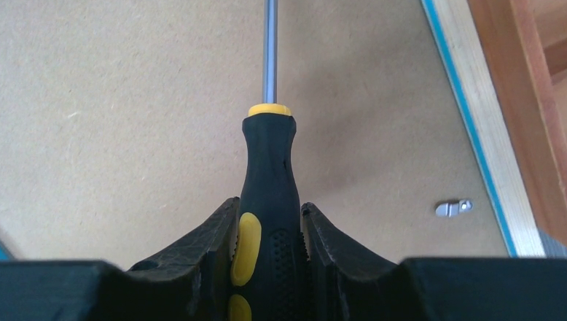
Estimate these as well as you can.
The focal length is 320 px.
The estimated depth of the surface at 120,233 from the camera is 20.5 cm.
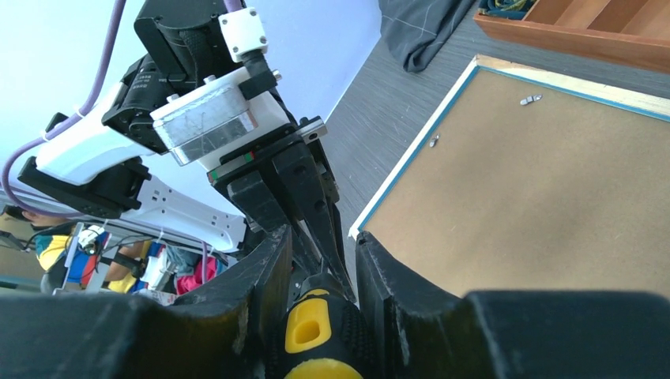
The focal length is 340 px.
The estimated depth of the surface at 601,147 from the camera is 33.4 cm.
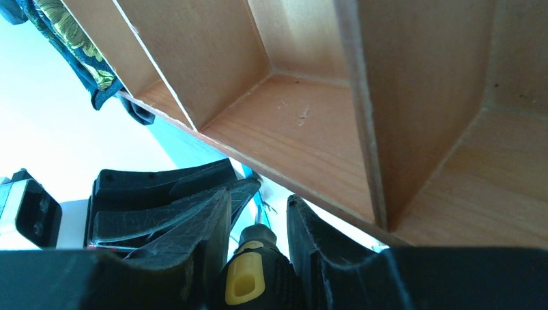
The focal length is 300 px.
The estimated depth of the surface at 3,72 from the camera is 48.3 cm.
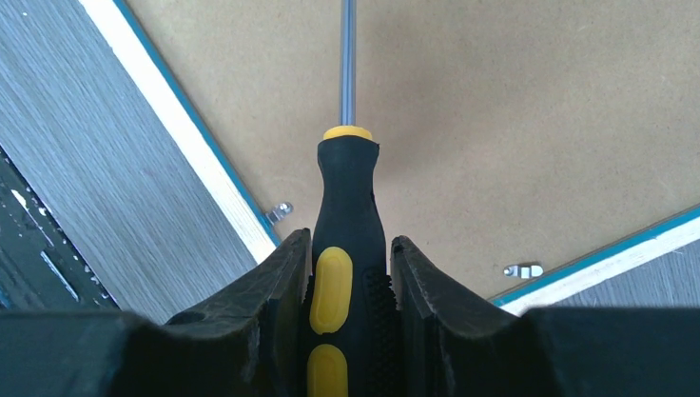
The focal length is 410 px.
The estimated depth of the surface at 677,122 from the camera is 22.5 cm.
